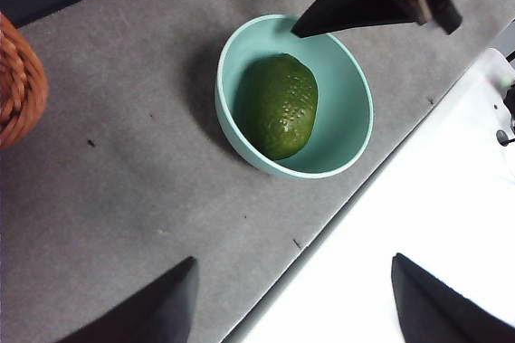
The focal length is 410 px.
The sideways and vertical offset from the gripper's axis to the basket at pixel (23, 77) is 13.2 cm left and 4.3 cm up.
In the gripper's forward direction, the gap from the tips to the basket at pixel (23, 77) measures 9.5 cm.
